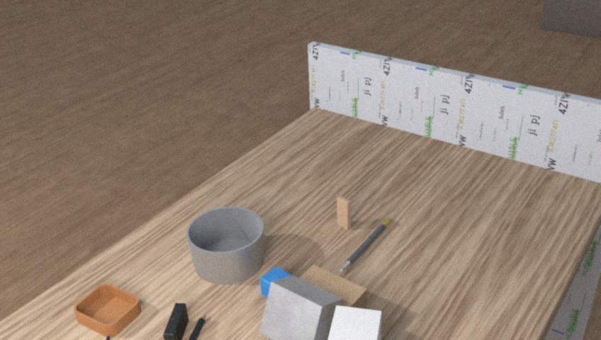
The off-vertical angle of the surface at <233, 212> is 4 deg.
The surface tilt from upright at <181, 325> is 2 deg.
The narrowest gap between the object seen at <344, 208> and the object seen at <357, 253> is 39 mm.
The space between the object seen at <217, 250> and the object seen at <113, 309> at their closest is 95 mm.
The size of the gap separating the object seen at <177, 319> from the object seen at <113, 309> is 58 mm.
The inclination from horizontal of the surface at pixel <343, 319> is 0 deg.
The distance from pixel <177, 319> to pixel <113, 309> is 120 mm.
